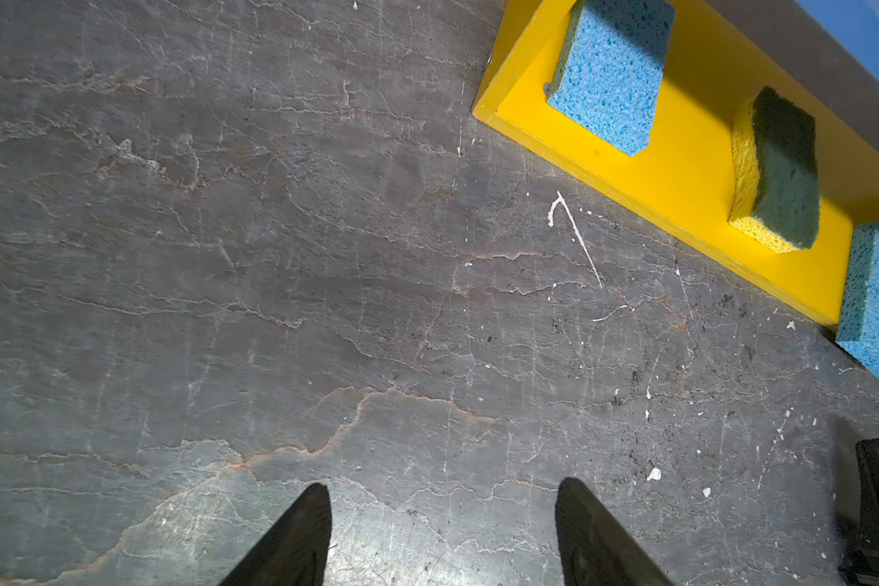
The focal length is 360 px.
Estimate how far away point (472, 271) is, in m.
0.220
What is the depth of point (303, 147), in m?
0.196
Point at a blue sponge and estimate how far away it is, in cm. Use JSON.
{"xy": [603, 89], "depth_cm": 23.7}
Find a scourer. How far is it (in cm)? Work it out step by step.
Location: (773, 213)
Opposite edges: (734, 168), (817, 171)
Size in the image = sqrt((817 - 734)^2 + (171 - 168)^2) = 83 px
True size ≈ 6.4 cm
Depth = focal length * true size / size in the image = 360 * 6.4 / 83 = 27.8 cm
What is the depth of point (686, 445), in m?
0.261
